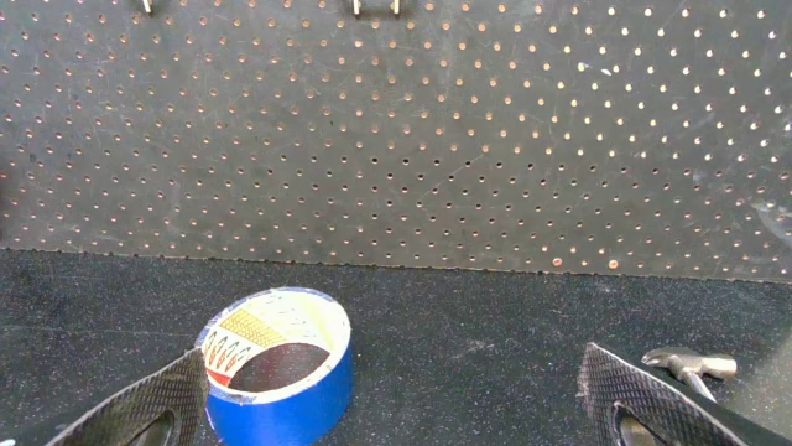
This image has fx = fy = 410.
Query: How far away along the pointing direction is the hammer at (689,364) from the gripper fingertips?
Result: about 12.1 cm
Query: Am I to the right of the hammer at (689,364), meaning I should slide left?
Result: nope
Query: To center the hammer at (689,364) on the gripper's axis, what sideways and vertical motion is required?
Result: right by 19.3 cm; down by 13.2 cm
